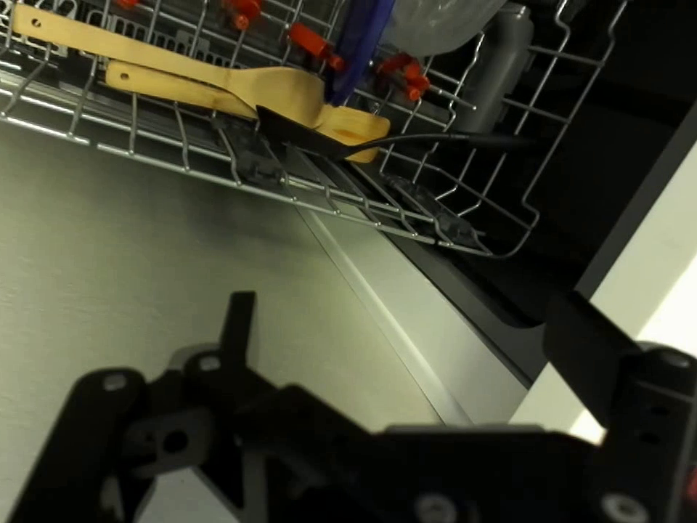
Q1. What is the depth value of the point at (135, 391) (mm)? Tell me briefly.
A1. Estimated at 102 mm.

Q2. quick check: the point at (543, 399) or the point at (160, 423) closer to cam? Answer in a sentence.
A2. That's the point at (160, 423).

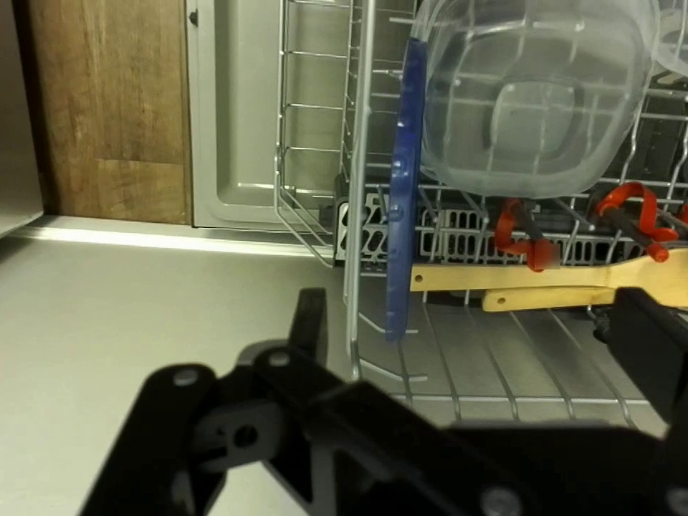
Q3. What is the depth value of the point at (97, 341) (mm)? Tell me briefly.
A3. Estimated at 646 mm.

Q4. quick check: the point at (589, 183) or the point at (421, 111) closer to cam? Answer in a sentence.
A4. That's the point at (421, 111).

